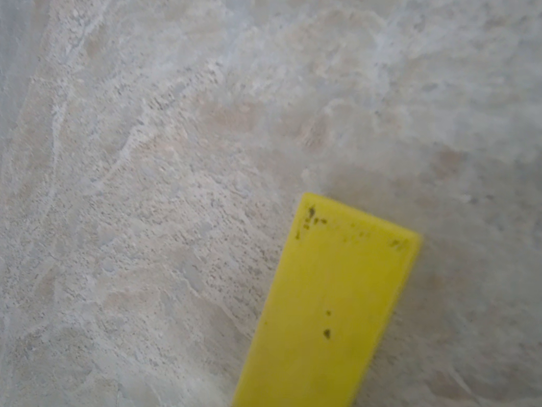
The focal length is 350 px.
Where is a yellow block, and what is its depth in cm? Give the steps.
Position in the image: (346, 262)
Edge pixels: (249, 352), (356, 393)
Span in the image = sqrt((356 - 249)^2 + (393 - 352)^2) = 115 px
True span ≈ 3.0 cm
Distance from the camera = focal length * true span / span in the image = 350 * 3.0 / 115 = 9.1 cm
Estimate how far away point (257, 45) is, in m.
0.110
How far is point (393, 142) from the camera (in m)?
0.090
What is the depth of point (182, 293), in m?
0.131
